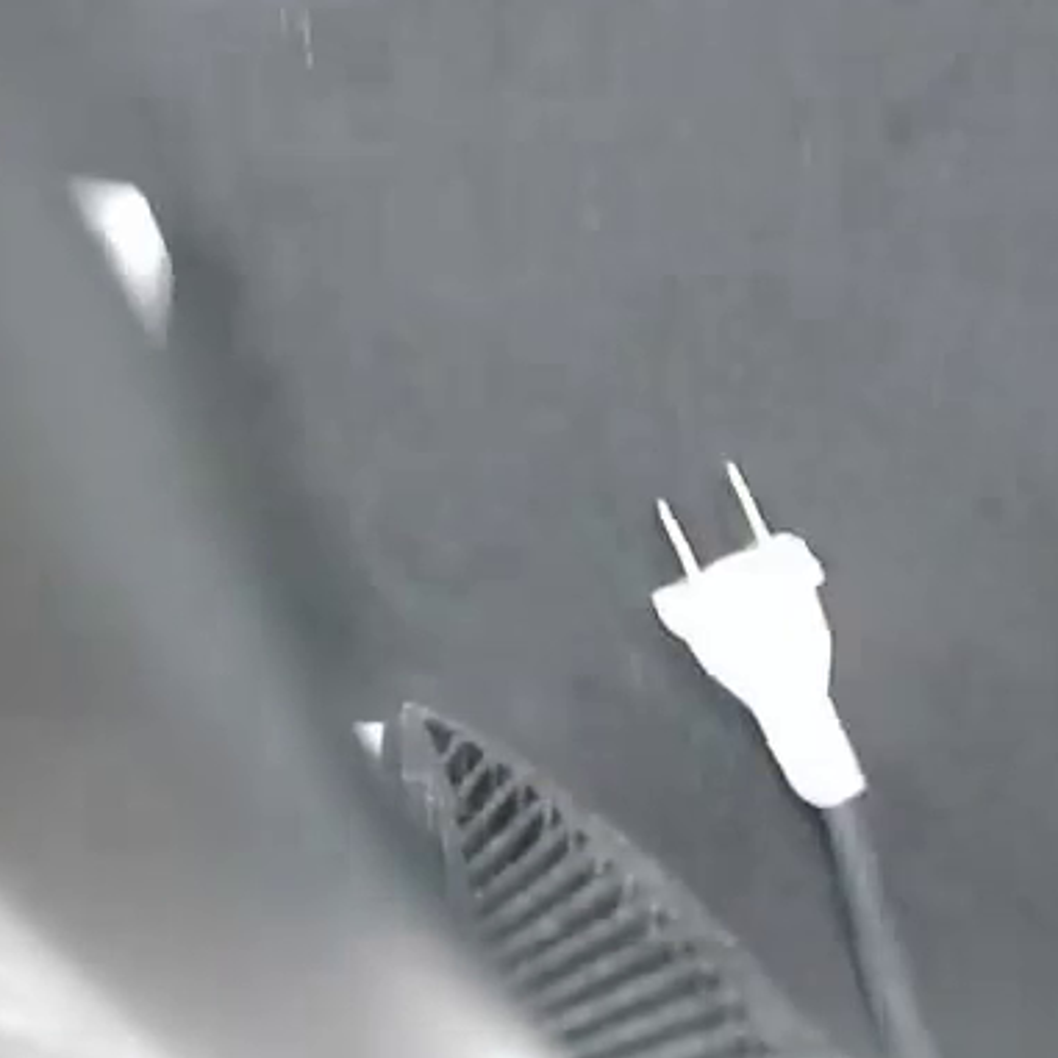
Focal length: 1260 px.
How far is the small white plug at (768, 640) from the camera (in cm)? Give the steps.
True size ≈ 2.1 cm
Edge pixels: (717, 680), (818, 601)
Size in the image = √((818 − 717)² + (680 − 601)²) = 128 px
Distance from the camera = focal length × true size / size in the image = 1260 × 2.1 / 128 = 20.7 cm
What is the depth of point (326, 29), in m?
0.202
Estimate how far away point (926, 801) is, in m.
0.209
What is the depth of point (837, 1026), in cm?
20.8
